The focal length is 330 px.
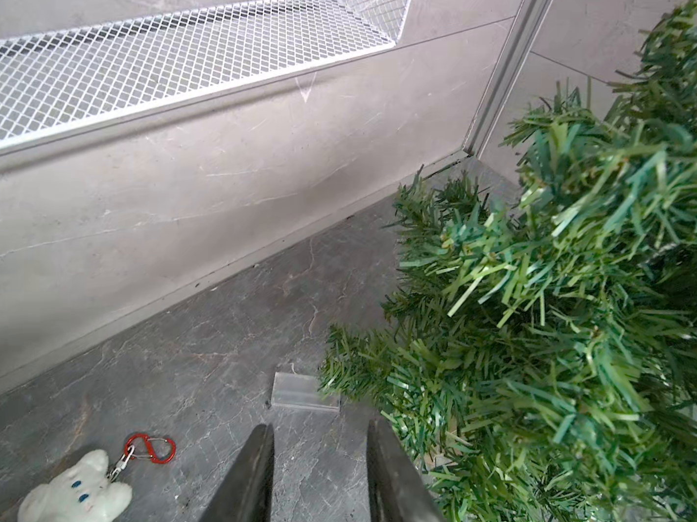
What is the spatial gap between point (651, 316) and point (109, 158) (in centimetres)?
40.8

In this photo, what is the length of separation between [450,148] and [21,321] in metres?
0.754

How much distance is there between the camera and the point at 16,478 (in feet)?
0.972

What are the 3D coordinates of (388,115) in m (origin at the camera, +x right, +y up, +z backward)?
(0.061, 0.216, -0.526)

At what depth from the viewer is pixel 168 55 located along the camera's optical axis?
0.228 m

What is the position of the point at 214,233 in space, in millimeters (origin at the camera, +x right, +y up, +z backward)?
(-187, 37, -441)

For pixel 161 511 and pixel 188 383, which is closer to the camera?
pixel 161 511

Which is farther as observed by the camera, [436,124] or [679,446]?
[436,124]

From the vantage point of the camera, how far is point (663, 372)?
0.504 feet

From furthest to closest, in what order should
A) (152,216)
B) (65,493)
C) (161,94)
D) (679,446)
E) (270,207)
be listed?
(270,207)
(152,216)
(65,493)
(161,94)
(679,446)

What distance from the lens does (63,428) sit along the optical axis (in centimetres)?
32.6

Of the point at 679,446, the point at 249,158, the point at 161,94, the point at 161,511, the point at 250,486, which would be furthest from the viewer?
the point at 249,158

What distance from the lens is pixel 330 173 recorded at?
1.699 feet

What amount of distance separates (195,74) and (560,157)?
22.3cm

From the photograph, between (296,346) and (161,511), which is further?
(296,346)

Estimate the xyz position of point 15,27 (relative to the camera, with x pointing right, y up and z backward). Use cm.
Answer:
(-23.2, 15.3, -20.8)

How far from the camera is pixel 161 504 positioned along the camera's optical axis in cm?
30.3

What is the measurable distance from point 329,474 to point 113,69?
381mm

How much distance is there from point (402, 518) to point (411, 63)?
0.534 m

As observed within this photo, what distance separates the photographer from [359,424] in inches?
14.64

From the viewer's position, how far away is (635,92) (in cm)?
15.7

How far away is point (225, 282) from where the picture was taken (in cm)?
46.0

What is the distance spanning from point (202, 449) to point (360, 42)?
1.313 feet
